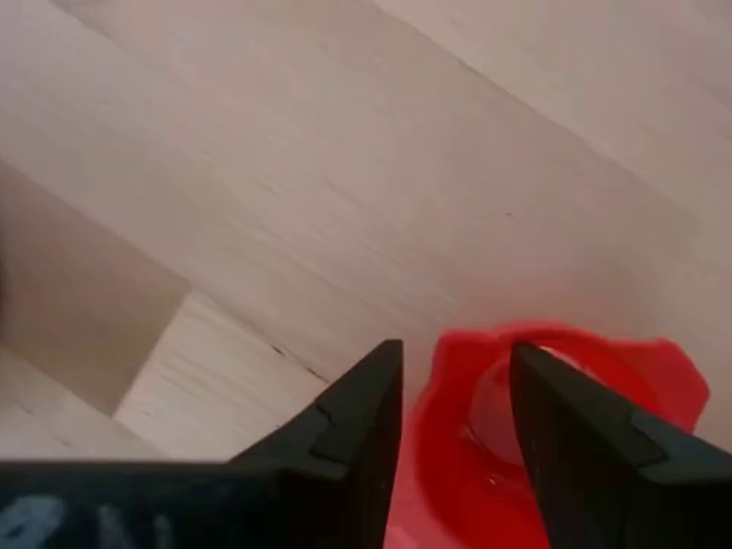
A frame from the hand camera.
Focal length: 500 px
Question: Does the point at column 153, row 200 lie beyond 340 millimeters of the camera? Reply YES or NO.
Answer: NO

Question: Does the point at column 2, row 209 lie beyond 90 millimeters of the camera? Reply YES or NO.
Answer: YES

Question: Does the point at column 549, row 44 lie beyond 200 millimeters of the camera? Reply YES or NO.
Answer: NO

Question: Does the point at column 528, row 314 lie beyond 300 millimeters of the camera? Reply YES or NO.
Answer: NO

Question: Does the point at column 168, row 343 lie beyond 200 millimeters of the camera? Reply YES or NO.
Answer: NO

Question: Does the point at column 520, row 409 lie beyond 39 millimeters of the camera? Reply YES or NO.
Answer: YES

